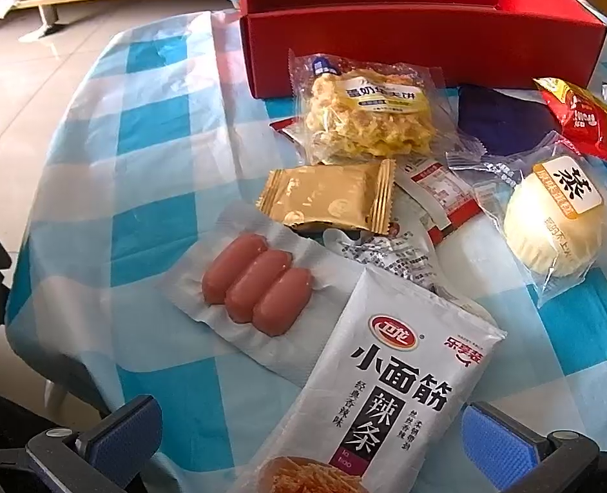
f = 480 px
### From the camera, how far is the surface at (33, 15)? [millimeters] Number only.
1189

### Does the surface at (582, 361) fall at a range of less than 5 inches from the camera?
No

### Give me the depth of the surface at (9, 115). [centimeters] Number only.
85.1

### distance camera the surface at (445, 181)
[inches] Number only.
10.7

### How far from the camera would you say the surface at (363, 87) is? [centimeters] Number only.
27.6

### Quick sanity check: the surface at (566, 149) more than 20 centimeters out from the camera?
Yes

